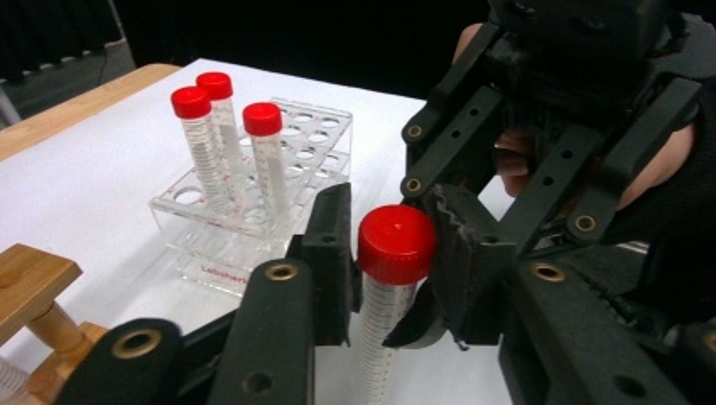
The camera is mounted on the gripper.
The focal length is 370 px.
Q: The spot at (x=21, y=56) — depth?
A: roughly 1783 millimeters
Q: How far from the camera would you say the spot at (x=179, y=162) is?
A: roughly 371 millimeters
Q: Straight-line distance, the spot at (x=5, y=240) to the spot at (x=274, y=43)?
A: roughly 933 millimeters
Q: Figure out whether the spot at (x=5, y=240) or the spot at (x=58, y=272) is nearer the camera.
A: the spot at (x=58, y=272)
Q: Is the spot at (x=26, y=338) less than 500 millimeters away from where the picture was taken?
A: yep
